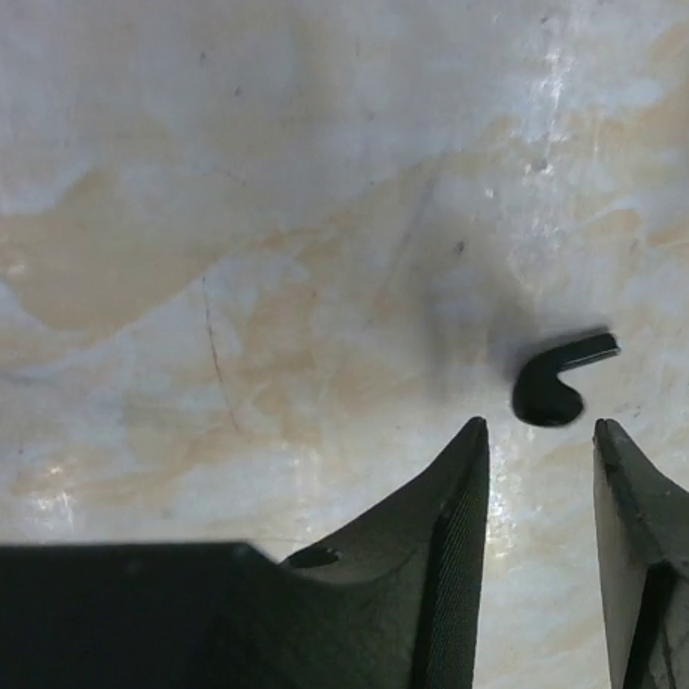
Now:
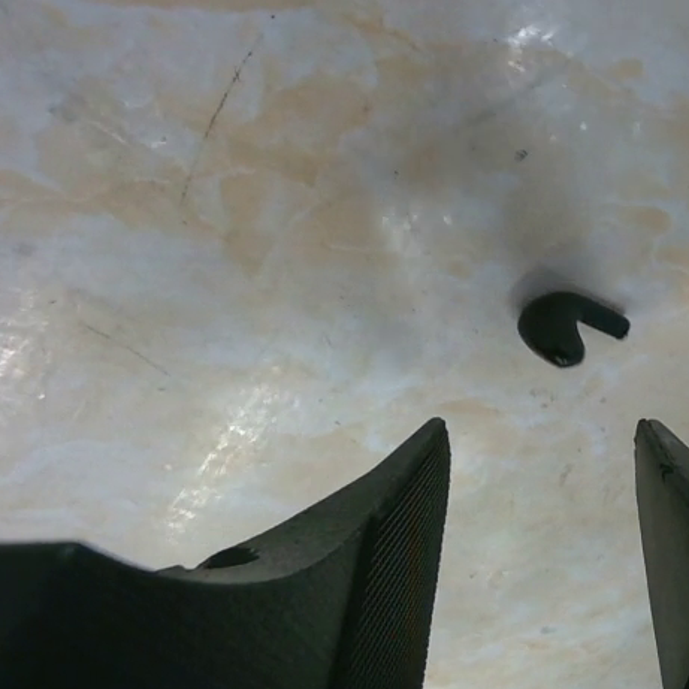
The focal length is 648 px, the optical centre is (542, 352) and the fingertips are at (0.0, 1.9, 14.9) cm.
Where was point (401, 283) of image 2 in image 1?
[435, 392]
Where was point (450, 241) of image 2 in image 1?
[450, 340]
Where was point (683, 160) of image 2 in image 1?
[611, 156]
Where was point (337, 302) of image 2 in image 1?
[397, 432]
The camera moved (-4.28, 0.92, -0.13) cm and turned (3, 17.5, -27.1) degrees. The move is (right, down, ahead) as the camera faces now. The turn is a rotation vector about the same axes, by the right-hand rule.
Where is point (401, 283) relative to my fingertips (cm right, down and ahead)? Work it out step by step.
Same point in image 1: (435, 392)
Lens distortion: small
With the camera's turn undone = (435, 392) rotated by (-3, -17.5, 27.1) degrees = (205, 322)
Parallax in x = 205 − 401 = -196 px
Pixels from centre = 205 − 542 = -337 px
Depth = (focal length × move right − pixels from centre × move ahead) / parallax = (648 × (-4.28) − (-337) × (-0.13)) / (-196) = (-2773.44 − 43.81) / (-196) = -2817.25 / (-196) = 14.4 cm
Right of the camera = (x − centre x) × depth / focal length = (401 − 542) × 14.4 / 648 = -3.1 cm
Down from the camera = (y − centre y) × depth / focal length = (283 − 352) × 14.4 / 648 = -1.5 cm
Offset = (right, down, depth) − fingertips = (-3.1, -1.5, 14.4) − (0.0, 1.9, 14.9) = (-3.1, -3.4, -0.5) cm
Between the fingers? no
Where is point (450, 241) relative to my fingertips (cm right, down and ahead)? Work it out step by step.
Same point in image 1: (450, 340)
Lens distortion: small
With the camera's turn undone = (450, 340) rotated by (-3, -17.5, 27.1) degrees = (250, 280)
Parallax in x = 250 − 450 = -200 px
Pixels from centre = 250 − 542 = -292 px
Depth = (focal length × move right − pixels from centre × move ahead) / parallax = (648 × (-4.28) − (-292) × (-0.13)) / (-200) = (-2773.44 − 37.96) / (-200) = -2811.4 / (-200) = 14.1 cm
Right of the camera = (x − centre x) × depth / focal length = (450 − 542) × 14.1 / 648 = -2.0 cm
Down from the camera = (y − centre y) × depth / focal length = (241 − 352) × 14.1 / 648 = -2.4 cm
Offset = (right, down, depth) − fingertips = (-2.0, -2.4, 14.1) − (0.0, 1.9, 14.9) = (-2.0, -4.3, -0.8) cm
Between the fingers? no
